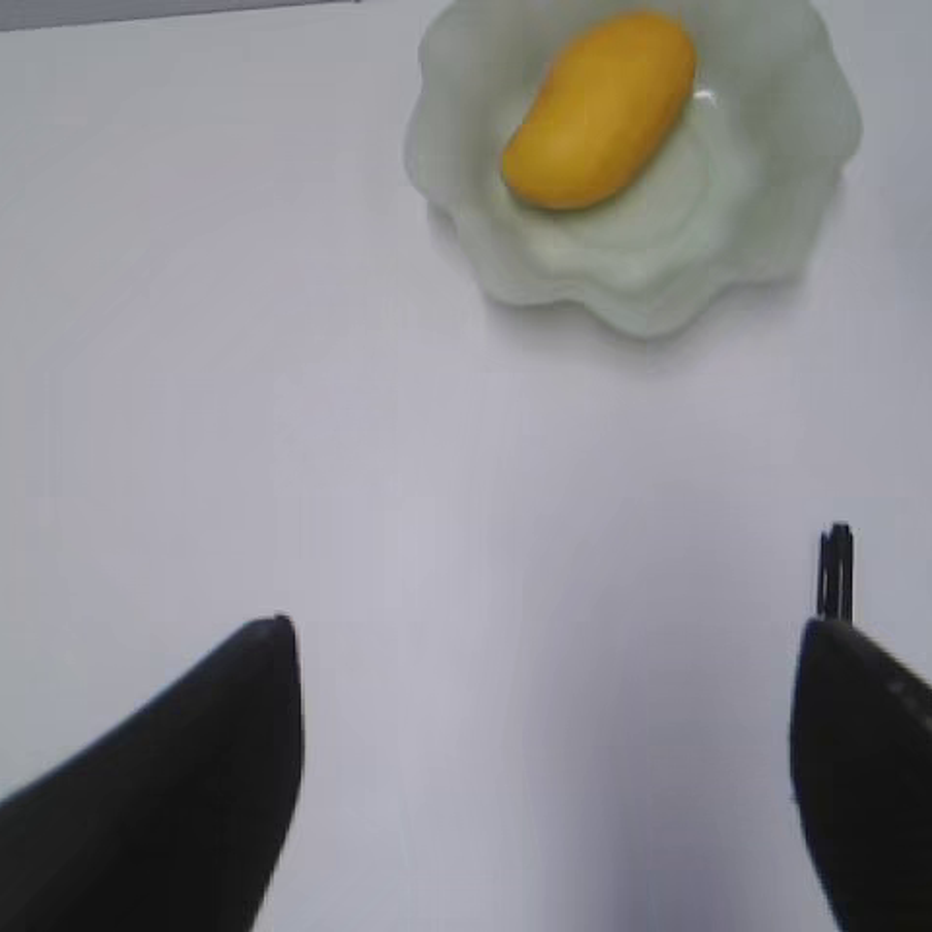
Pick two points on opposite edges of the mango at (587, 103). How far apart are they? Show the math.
Actual size ≈ 6.4 cm
Opposite edges: (545, 80), (660, 143)
Size in the image = √((660 - 545)² + (143 - 80)²) = 131 px
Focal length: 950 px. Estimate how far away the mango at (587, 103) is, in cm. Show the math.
Distance from the camera = focal length × actual size / size in the image = 950 × 6.4 / 131 = 46.4 cm
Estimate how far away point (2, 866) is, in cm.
6.8
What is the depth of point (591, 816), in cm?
41.3
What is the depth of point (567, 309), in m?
0.48
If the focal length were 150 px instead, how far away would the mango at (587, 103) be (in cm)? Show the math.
Distance from the camera = focal length × actual size / size in the image = 150 × 6.4 / 131 = 7.3 cm
